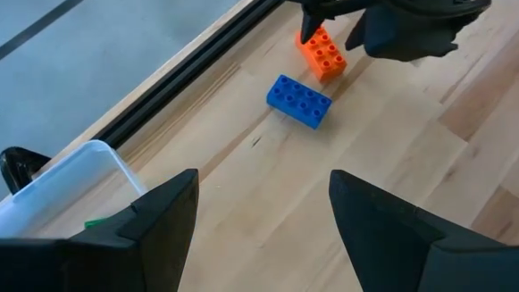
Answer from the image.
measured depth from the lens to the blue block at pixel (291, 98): 0.31 m.
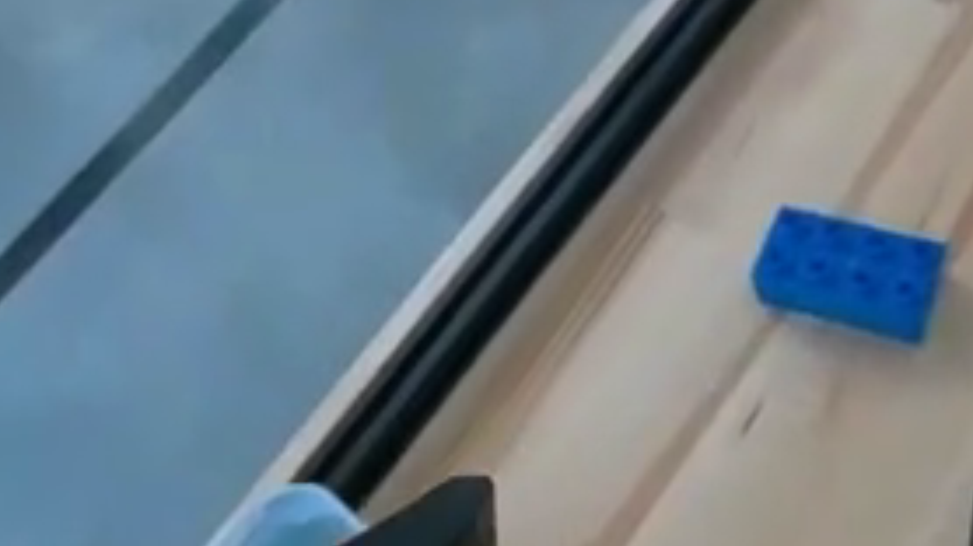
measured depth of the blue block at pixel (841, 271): 0.41 m.
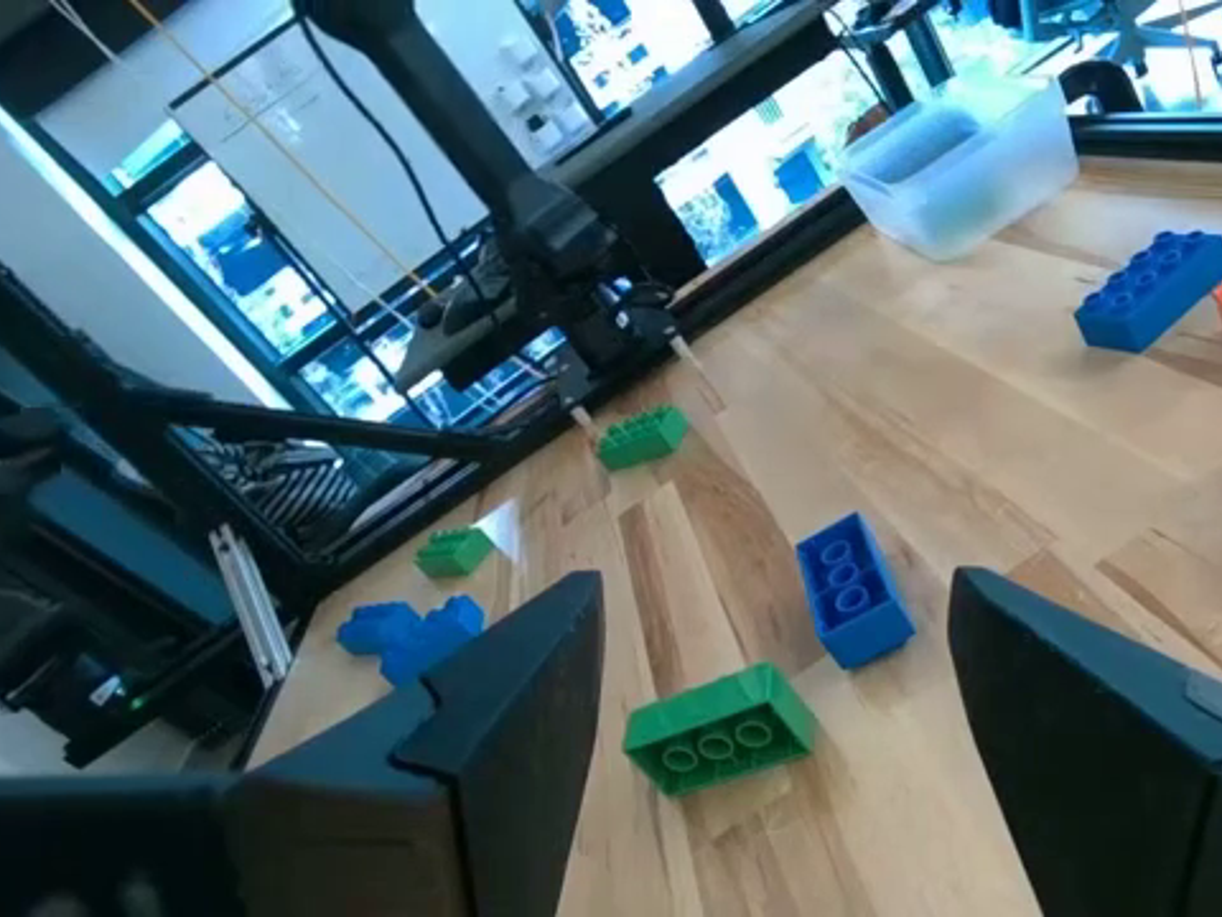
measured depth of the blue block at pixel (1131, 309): 0.37 m.
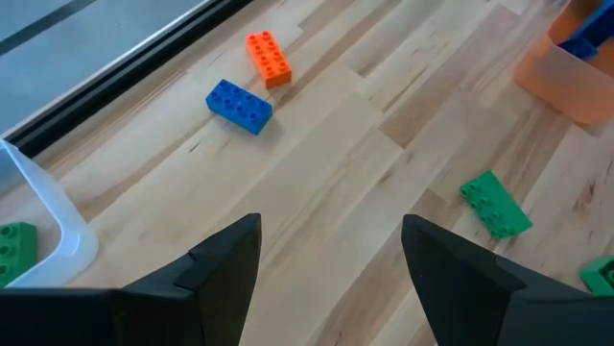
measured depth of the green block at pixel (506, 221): 0.29 m.
